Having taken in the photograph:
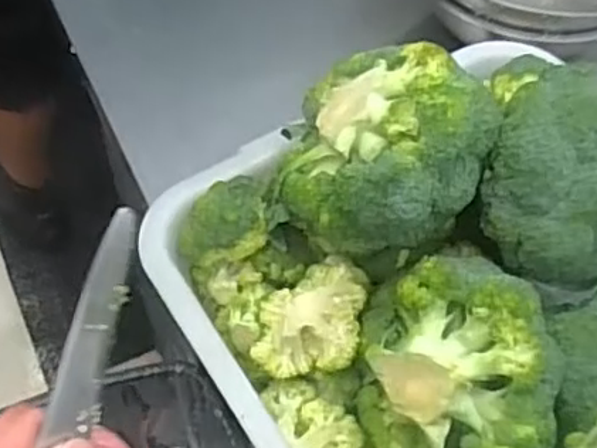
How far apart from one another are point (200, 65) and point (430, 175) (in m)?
0.388

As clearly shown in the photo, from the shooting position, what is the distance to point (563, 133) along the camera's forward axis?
15.35 inches

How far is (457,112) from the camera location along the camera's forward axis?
0.372m

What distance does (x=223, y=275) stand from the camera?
1.473 ft

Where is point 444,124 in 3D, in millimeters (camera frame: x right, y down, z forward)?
(67, -46, 367)

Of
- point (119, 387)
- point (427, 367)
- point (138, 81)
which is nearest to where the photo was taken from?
point (427, 367)

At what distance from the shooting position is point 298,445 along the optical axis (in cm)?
39.0

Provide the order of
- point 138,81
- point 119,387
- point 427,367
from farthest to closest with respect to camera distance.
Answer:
1. point 119,387
2. point 138,81
3. point 427,367

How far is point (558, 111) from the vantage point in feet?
1.304

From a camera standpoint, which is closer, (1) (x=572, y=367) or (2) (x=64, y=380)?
(2) (x=64, y=380)

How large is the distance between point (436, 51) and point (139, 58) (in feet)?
1.234

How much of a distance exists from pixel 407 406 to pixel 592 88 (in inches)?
7.27

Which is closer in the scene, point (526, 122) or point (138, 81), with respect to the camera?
point (526, 122)

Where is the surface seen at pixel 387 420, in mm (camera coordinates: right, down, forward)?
(46, 101, 411)

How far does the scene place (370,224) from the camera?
379 mm

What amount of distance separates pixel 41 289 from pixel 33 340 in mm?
96

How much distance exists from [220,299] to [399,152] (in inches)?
5.33

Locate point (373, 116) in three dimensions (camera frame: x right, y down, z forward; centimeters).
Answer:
(3.6, -5.2, 38.6)

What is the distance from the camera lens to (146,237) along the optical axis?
0.430 meters

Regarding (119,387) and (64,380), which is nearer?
(64,380)

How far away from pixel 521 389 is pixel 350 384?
0.307 ft

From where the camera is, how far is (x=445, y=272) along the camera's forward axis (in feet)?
1.261

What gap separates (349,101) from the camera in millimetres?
401
